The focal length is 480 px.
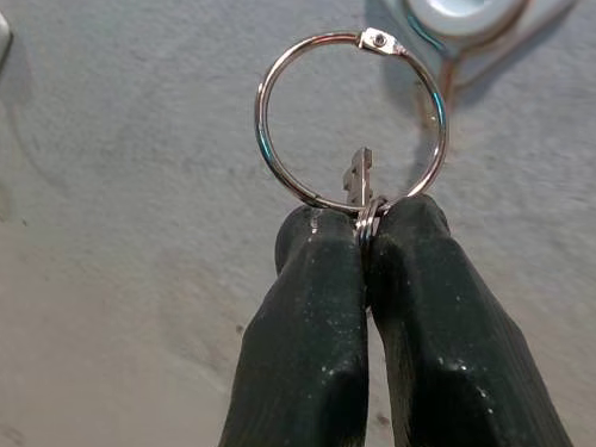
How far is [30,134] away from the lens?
0.776 feet

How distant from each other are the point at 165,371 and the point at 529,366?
199mm

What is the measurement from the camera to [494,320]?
0.063m

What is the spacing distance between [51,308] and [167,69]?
0.553ft

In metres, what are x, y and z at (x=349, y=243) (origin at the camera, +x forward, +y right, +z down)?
(0.081, 0.009, 0.003)

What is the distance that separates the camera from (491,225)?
12.4 cm

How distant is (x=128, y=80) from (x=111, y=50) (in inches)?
0.52

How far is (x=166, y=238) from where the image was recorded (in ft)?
0.668

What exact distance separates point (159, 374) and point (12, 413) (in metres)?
0.183

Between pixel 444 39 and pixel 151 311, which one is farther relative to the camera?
pixel 151 311

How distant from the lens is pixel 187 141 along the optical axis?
0.590 feet

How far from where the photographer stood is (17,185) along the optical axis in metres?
0.258

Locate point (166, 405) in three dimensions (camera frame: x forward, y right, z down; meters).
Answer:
(0.239, -0.063, 0.087)

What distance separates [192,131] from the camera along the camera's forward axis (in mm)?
177

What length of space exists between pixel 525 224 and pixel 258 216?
88 millimetres

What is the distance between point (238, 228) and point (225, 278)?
0.94 inches

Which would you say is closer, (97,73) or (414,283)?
(414,283)

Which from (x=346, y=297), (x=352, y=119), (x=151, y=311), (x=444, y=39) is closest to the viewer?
(x=346, y=297)

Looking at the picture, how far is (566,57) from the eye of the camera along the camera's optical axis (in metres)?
0.103

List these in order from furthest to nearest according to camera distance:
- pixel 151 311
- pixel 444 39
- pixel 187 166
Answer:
pixel 151 311, pixel 187 166, pixel 444 39

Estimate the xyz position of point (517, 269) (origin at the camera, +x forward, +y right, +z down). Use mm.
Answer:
(124, 58, 12)

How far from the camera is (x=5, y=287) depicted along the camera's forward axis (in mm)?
302

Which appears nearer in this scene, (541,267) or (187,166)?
(541,267)
